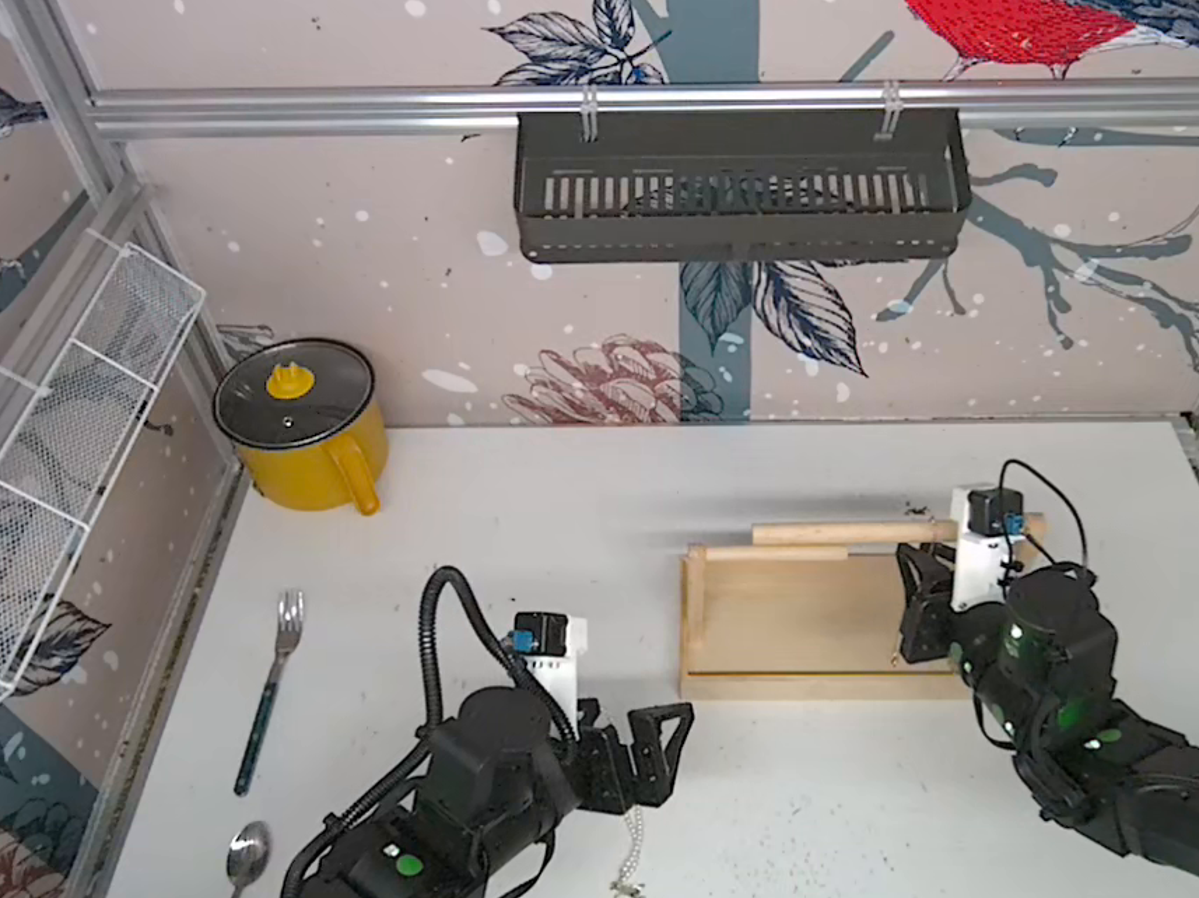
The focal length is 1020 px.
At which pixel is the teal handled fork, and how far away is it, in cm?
(291, 611), 105.5 cm
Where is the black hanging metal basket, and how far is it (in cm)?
(652, 185), 107.7 cm
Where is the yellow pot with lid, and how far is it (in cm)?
(307, 421), 108.1 cm
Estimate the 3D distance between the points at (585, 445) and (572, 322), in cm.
16.5
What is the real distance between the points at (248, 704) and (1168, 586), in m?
0.960
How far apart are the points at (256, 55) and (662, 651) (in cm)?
67.7
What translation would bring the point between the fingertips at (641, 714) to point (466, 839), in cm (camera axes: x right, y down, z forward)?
-9.9, 3.6, -20.1
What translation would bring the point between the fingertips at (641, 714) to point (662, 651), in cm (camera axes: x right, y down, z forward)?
1.5, -2.0, 22.6
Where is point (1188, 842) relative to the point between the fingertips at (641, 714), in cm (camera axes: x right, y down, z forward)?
31.8, 2.8, -23.0
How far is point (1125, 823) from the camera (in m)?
0.615
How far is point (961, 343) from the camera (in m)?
1.193
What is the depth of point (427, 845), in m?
0.631
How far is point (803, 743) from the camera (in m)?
0.977
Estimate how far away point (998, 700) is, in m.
0.707
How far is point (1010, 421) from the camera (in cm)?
127.3
